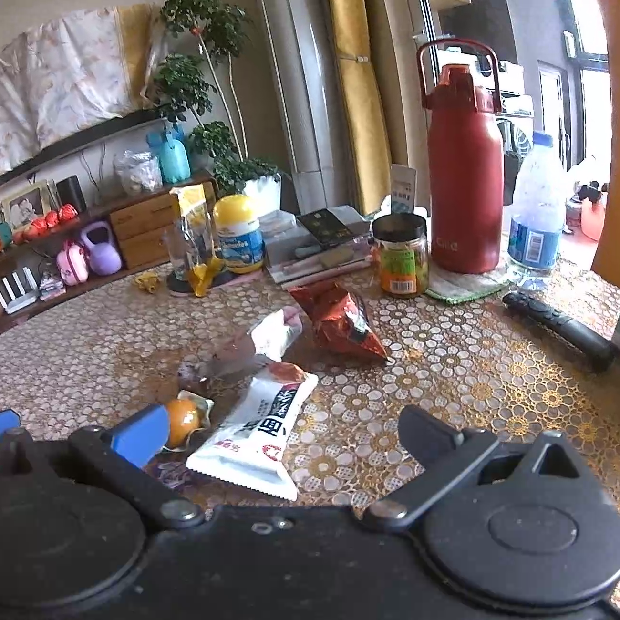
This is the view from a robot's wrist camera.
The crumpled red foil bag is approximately 4.4 centimetres in width.
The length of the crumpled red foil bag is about 8.4 centimetres.
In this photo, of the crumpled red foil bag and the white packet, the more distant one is the crumpled red foil bag.
